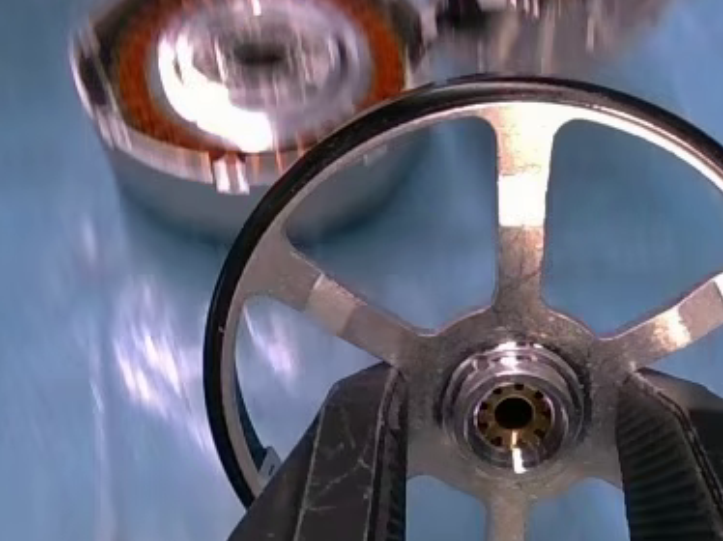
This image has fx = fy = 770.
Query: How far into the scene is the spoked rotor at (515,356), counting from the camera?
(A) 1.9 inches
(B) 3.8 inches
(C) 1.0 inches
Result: (B)
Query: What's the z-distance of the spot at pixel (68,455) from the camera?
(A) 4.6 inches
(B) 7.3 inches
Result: (B)
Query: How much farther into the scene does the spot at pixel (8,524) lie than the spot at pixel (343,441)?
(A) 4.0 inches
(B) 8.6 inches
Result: (A)
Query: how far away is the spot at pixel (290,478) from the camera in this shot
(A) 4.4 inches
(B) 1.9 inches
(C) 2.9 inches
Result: (C)
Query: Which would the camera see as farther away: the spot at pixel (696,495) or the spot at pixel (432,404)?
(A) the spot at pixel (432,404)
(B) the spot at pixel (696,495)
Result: (A)
